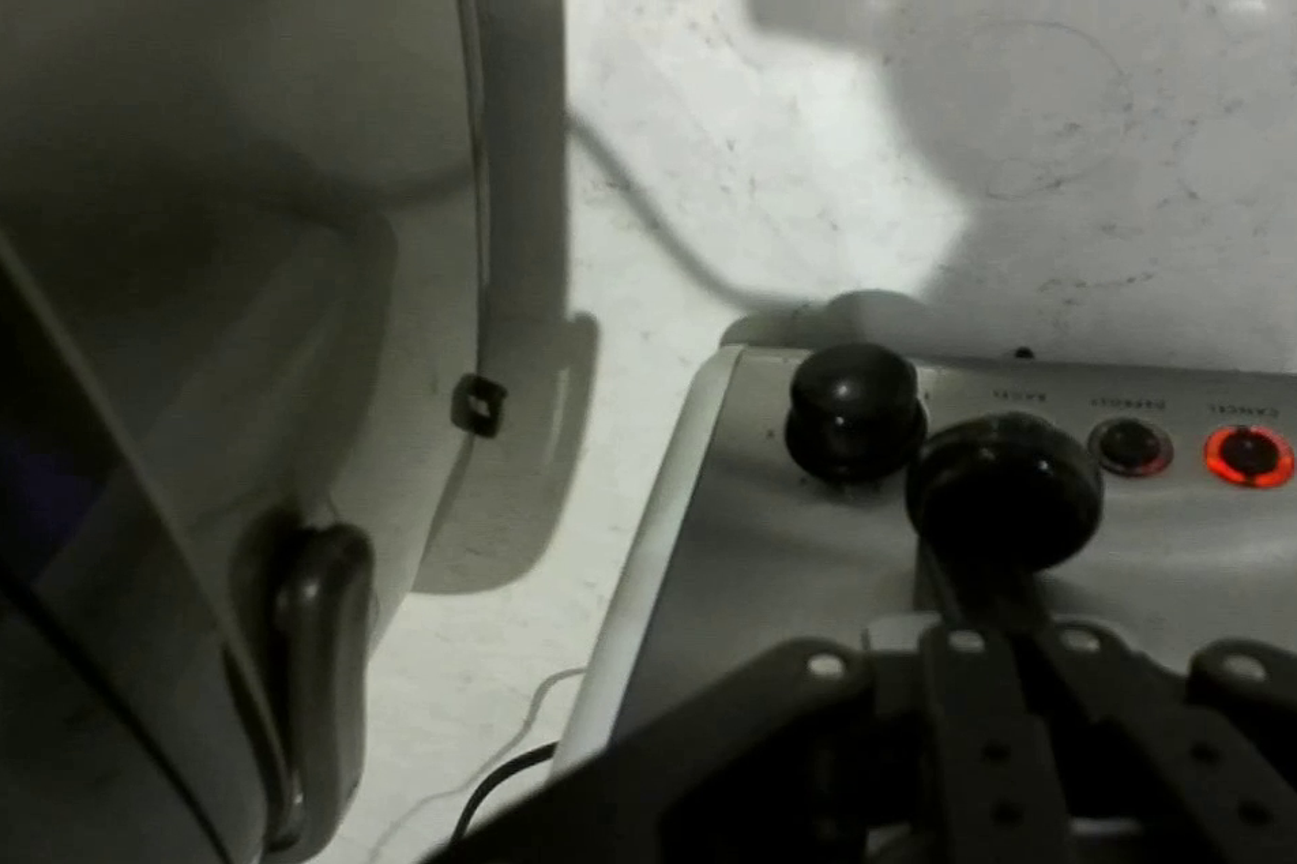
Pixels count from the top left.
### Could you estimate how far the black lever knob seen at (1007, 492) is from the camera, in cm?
About 16.4 cm

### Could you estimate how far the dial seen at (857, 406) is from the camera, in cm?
About 19.8 cm

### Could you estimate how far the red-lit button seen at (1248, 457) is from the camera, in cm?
About 19.5 cm

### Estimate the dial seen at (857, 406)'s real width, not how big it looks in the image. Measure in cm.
About 2.8 cm

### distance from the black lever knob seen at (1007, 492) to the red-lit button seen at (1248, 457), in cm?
About 6.3 cm

